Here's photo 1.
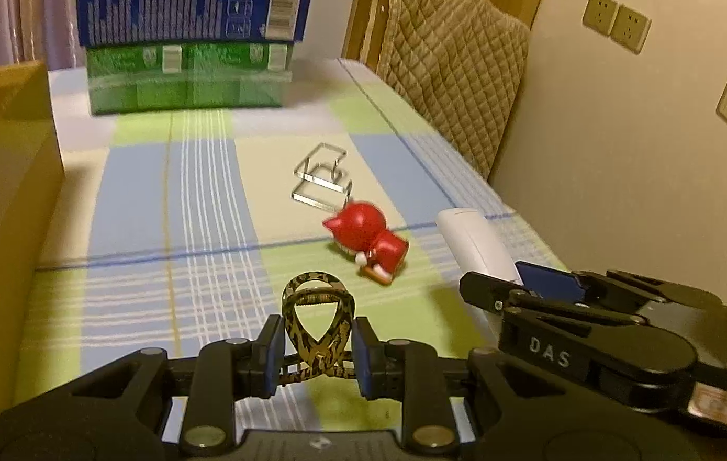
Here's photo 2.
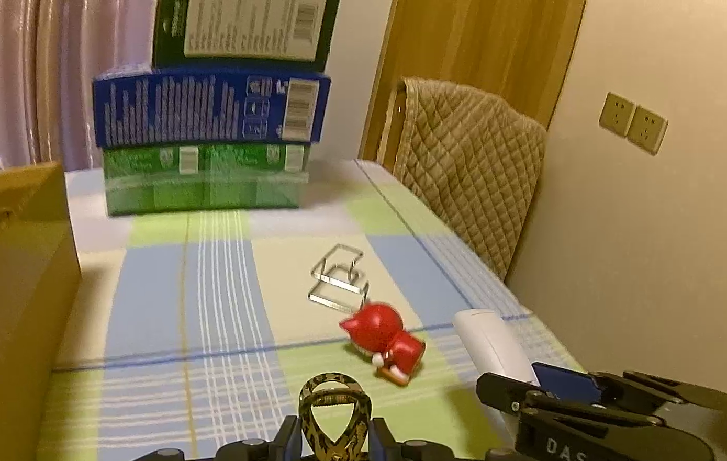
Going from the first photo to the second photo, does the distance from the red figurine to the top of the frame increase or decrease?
Increase.
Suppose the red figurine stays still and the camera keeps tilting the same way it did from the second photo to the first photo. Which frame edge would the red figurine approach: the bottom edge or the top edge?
The top edge.
